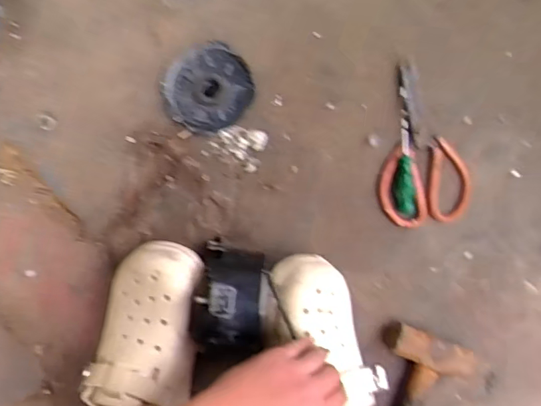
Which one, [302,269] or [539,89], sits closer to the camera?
[302,269]

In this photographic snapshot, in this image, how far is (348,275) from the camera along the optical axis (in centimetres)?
58.5

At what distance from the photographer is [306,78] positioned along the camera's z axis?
1.893 ft

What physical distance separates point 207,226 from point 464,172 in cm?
31.5

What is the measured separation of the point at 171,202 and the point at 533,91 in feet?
1.58

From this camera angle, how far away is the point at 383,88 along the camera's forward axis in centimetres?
57.9

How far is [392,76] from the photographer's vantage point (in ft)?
1.90

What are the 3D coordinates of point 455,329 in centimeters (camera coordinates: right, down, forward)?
(23.3, 15.9, 60.5)

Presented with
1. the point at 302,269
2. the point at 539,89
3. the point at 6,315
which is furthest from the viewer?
the point at 539,89

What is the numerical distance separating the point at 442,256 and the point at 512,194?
14.2 cm

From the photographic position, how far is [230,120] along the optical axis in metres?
0.56

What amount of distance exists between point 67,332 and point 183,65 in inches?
13.17

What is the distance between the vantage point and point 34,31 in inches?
21.37

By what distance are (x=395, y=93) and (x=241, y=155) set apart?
0.20 m

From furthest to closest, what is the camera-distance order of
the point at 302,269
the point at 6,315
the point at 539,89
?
1. the point at 539,89
2. the point at 6,315
3. the point at 302,269

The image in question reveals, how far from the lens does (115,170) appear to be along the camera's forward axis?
555 millimetres

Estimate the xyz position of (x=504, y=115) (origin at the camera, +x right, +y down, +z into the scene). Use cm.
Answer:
(29.0, -10.9, 59.6)

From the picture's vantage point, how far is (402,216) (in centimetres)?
57.0

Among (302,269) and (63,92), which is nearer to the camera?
(302,269)

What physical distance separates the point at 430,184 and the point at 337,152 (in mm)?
118

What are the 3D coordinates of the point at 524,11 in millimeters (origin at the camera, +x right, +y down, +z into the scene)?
(336, -254, 637)

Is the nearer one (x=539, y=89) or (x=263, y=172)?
(x=263, y=172)

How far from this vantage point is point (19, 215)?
0.55 metres
